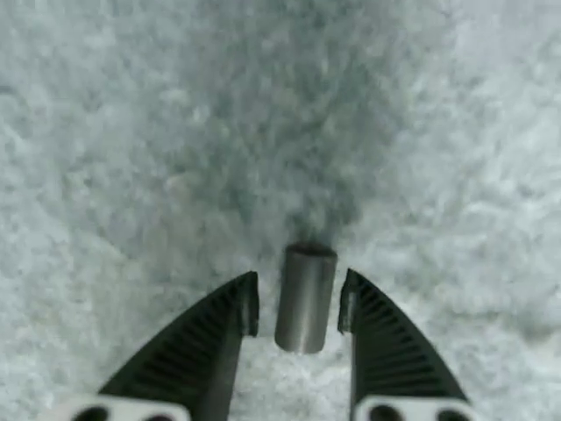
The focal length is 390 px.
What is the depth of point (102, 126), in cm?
12.9
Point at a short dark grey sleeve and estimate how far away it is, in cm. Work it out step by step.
Location: (306, 297)
Opposite edges: (296, 352), (312, 244)
Span in pixels = sqrt((312 - 296)^2 + (352 - 244)^2) = 109 px
Physical span ≈ 3.6 cm
Distance = focal length * physical span / span in pixels = 390 * 3.6 / 109 = 12.9 cm
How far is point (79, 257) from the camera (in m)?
0.137
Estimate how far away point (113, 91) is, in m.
0.127
